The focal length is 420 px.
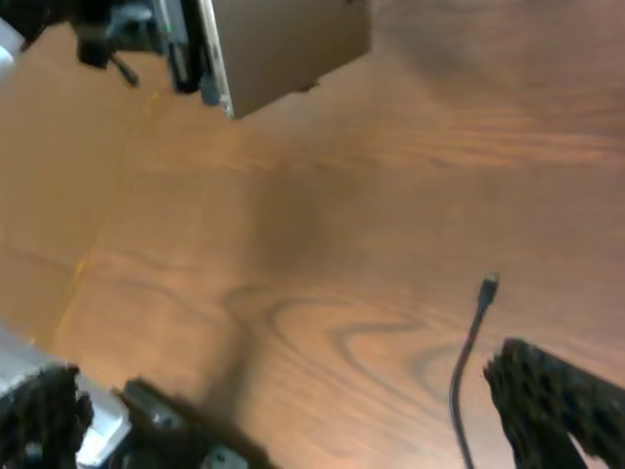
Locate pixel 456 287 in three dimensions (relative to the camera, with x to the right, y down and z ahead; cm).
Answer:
(14.2, 5.2, 43.7)

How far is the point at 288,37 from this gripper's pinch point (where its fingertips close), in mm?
229

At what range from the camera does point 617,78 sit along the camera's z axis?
0.422 meters

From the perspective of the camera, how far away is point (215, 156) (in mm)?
761

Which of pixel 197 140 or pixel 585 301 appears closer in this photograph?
pixel 585 301

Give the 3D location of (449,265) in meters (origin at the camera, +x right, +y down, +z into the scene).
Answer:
(0.139, 0.031, 0.449)

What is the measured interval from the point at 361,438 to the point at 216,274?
0.324m

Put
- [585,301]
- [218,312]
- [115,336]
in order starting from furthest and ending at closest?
[115,336] → [218,312] → [585,301]

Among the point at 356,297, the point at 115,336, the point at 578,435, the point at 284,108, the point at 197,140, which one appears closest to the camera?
the point at 578,435

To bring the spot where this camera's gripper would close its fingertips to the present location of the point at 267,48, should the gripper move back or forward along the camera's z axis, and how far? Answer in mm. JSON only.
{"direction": "forward", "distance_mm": 157}

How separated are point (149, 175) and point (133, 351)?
1.244 ft

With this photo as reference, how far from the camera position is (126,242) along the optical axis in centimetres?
84.2

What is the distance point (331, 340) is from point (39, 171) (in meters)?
0.754

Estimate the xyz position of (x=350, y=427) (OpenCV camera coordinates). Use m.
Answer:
(0.039, 0.202, 0.447)

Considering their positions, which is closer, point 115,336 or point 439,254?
point 439,254

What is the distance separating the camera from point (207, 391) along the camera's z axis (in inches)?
22.68

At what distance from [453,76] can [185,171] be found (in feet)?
1.657

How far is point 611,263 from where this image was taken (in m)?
0.373

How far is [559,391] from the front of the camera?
7.5 centimetres

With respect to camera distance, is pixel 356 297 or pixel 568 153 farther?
pixel 356 297

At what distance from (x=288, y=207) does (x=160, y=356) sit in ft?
1.044

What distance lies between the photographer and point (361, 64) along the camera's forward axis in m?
0.626

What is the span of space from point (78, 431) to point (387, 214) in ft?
1.469

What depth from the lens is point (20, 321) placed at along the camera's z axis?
0.850m

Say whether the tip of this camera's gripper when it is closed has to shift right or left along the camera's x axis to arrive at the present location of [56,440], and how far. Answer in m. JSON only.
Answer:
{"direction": "left", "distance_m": 0.044}

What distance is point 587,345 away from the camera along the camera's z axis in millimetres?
363

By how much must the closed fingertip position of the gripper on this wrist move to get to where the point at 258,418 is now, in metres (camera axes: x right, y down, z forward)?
(-0.057, 0.191, 0.419)
